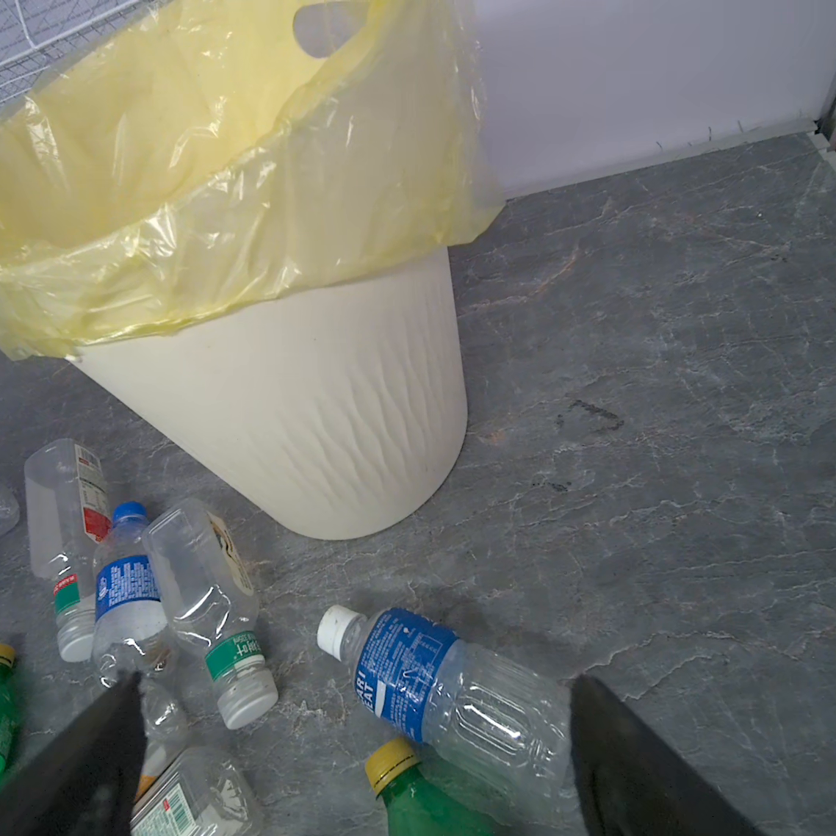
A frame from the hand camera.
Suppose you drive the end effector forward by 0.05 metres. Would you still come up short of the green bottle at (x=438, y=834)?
Yes.
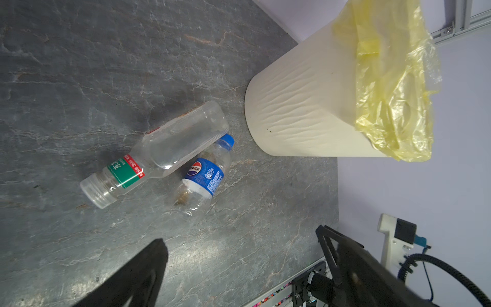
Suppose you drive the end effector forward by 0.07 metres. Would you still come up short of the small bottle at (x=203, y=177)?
Yes.
